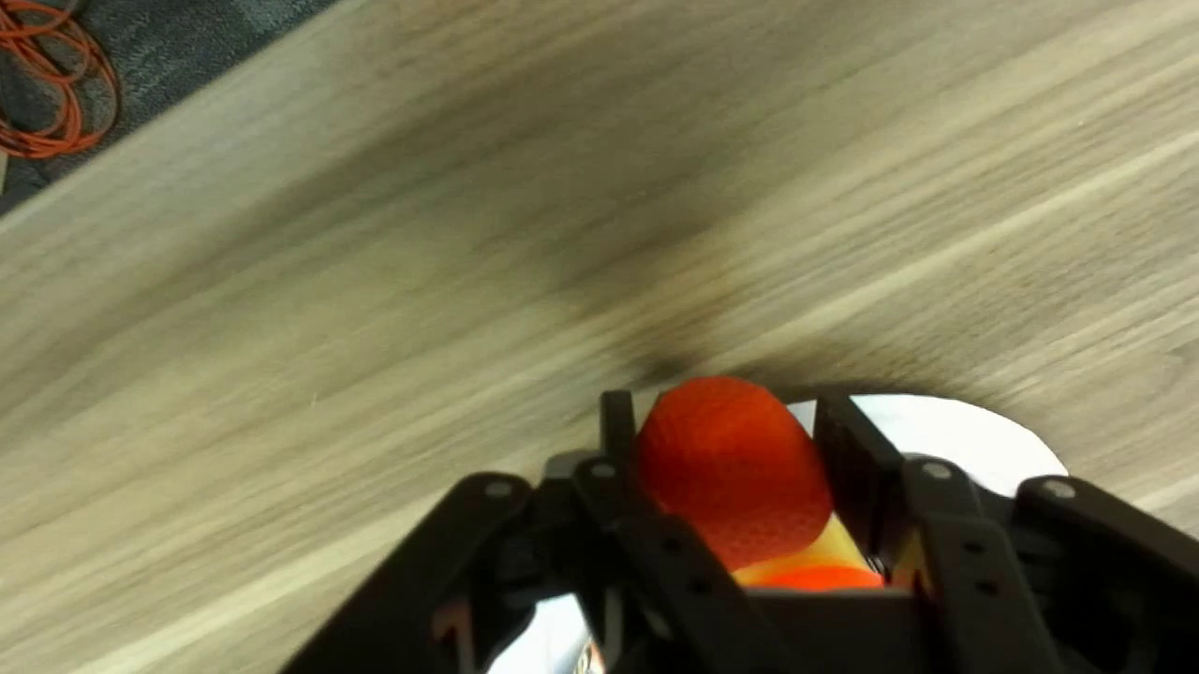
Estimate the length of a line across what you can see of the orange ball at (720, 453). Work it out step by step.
Physical span ~ 4.7 cm
Endpoints: (659, 397), (814, 540)
Span in the image = sqrt((814 - 659)**2 + (540 - 397)**2) = 211 px
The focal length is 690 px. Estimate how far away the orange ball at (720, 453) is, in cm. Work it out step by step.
Distance from the camera = focal length * physical span / span in the image = 690 * 4.7 / 211 = 15.4 cm
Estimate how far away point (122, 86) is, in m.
1.12
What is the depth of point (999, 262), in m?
0.20
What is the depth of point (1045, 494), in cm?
11.6
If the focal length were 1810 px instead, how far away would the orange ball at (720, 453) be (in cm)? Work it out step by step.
Distance from the camera = focal length * physical span / span in the image = 1810 * 4.7 / 211 = 40.3 cm
